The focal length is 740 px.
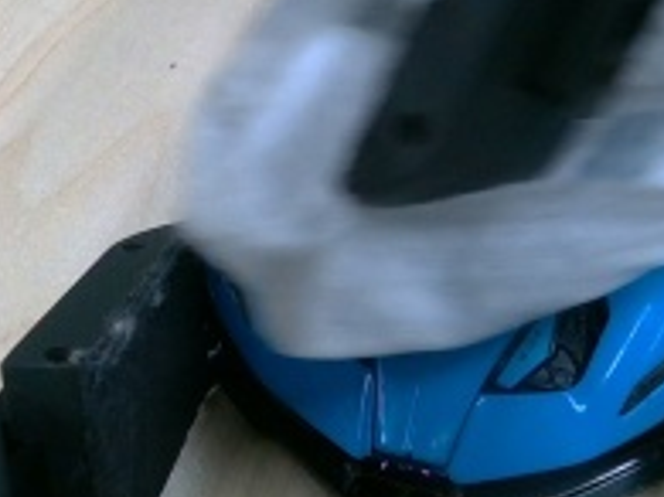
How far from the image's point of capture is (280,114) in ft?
0.21

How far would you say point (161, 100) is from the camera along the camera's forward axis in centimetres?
13.4

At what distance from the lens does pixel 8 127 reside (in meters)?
0.14

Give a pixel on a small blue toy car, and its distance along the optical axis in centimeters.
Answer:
(515, 386), 7.6 centimeters

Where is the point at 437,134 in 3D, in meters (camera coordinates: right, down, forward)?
(0.009, -0.010, 0.062)

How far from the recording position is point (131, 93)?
136 millimetres

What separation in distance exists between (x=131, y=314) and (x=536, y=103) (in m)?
0.04

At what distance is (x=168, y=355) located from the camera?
80mm

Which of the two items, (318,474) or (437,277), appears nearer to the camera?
(437,277)

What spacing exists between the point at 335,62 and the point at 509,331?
34 millimetres

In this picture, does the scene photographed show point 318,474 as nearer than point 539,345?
No

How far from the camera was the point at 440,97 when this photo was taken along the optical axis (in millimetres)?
60

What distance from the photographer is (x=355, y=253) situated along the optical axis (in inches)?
2.88

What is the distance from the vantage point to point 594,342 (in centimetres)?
7.6

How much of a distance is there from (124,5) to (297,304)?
0.315 ft

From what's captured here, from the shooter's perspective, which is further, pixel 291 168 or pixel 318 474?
pixel 318 474

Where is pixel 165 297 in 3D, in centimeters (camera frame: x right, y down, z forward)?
(-1.7, 0.5, 7.9)
